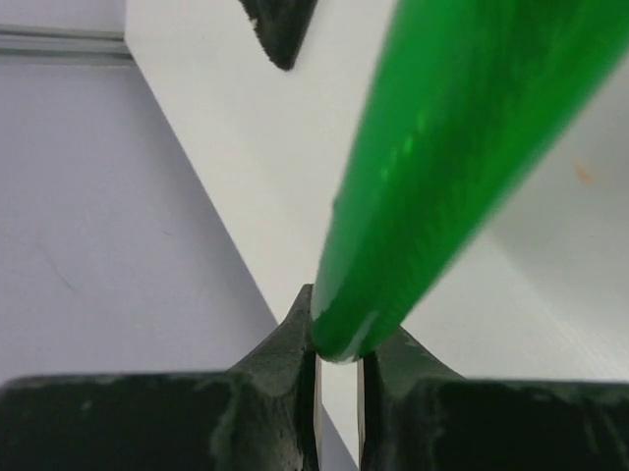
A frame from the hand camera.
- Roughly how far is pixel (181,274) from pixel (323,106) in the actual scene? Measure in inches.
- About 9.5 inches
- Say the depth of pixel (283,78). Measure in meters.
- About 0.299 meters
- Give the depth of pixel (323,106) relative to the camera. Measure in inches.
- About 10.7 inches
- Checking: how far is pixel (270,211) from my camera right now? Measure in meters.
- About 0.357 meters
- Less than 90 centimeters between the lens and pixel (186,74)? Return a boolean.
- True
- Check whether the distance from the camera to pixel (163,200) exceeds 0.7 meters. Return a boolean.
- False
